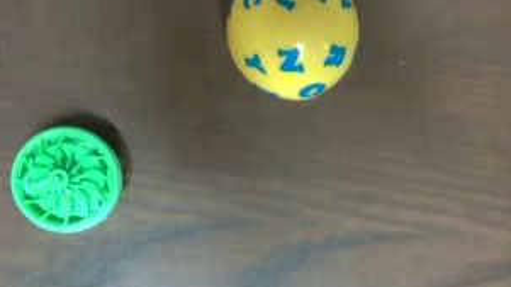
Prompt: If a horizontal line sweeps up the photo from its bottom edge, which would it touch first, the green disc or the ball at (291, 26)?
Response: the green disc

Prompt: An instruction says 'move ___ from the green disc to reach the ball' in the camera's view. Which word would make it wrong, left or right?
Response: left

Prompt: Measuring each object's horizontal distance from the right edge of the image, which is closer, the ball or the green disc?
Response: the ball

